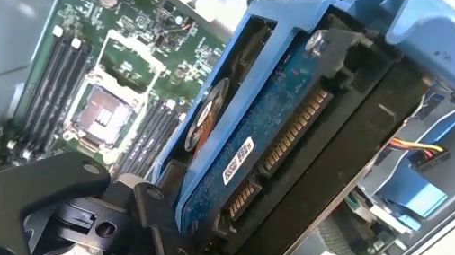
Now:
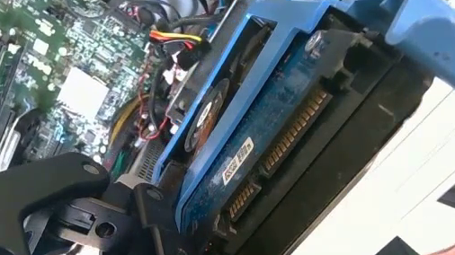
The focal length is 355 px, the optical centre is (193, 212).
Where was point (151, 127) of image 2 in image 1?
hidden
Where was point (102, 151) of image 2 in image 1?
hidden
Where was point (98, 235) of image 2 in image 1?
on the gripper
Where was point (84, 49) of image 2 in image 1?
hidden
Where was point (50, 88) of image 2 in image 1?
hidden
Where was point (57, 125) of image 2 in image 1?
hidden
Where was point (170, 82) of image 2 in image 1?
hidden
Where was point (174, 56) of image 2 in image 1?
hidden
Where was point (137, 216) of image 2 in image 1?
on the gripper
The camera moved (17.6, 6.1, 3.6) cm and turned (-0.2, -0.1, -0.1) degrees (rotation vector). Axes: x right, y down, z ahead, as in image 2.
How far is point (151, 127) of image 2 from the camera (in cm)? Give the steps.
Match in image 1: hidden, so can't triangulate
Estimated depth ~ 33.8 cm
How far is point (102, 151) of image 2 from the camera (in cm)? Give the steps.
Match in image 1: hidden, so can't triangulate
Estimated depth ~ 43.4 cm
